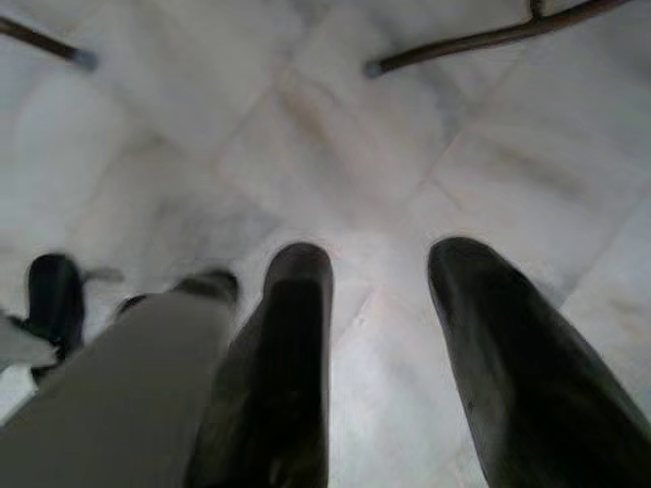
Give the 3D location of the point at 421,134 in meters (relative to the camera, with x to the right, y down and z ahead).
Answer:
(0.150, -0.163, 0.643)

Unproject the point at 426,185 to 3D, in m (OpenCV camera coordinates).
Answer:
(0.158, -0.084, 0.643)

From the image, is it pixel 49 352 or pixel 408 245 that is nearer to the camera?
pixel 49 352

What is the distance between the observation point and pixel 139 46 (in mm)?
594

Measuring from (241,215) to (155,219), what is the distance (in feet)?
0.405

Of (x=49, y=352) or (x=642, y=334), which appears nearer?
(x=49, y=352)

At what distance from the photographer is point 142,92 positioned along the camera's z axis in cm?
59.6

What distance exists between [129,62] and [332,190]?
0.346 meters

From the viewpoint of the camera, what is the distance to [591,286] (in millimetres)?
670

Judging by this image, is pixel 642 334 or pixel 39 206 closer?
pixel 39 206

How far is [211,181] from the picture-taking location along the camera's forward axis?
0.606 metres

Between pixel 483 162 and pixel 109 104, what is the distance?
1.873 feet

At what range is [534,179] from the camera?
2.195ft

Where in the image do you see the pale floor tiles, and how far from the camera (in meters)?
(336, 151), 0.627 meters

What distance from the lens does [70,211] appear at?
0.583 m

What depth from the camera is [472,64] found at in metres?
0.652

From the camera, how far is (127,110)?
1.945ft

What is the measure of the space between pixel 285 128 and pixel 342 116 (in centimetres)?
8.9
